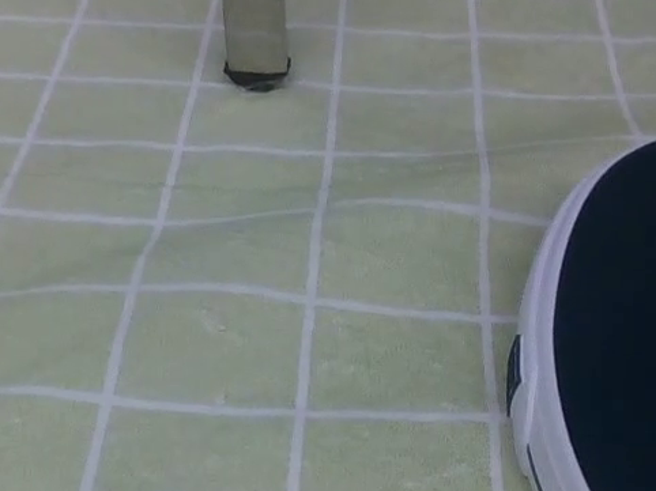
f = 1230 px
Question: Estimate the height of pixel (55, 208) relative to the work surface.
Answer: 0.0 centimetres

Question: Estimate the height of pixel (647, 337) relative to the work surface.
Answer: 4.1 centimetres

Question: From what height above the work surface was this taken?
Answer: 21.5 centimetres

